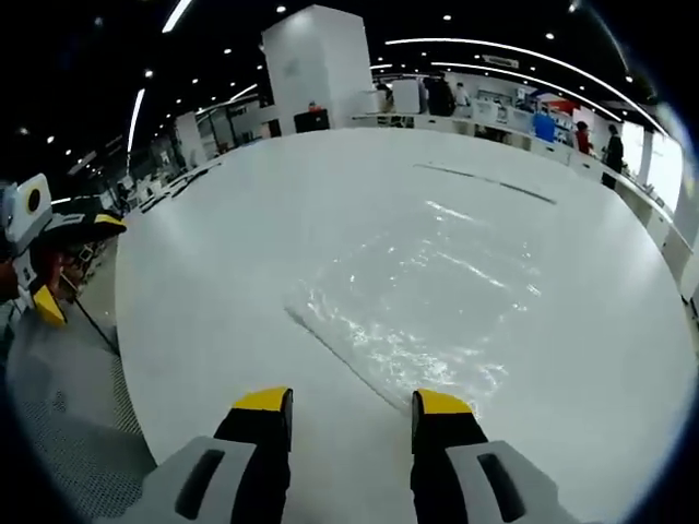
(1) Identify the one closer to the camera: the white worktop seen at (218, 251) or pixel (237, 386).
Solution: Pixel (237, 386)
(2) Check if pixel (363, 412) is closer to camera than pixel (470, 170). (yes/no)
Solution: Yes
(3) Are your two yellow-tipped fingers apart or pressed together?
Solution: Apart
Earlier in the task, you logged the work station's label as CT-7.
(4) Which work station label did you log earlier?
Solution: CT-7
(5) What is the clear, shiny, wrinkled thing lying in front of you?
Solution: A sheet of clear plastic
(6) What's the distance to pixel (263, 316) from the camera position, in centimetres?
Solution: 18.1 cm
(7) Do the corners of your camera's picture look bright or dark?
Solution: Dark
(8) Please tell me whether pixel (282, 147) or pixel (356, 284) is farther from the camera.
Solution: Pixel (282, 147)
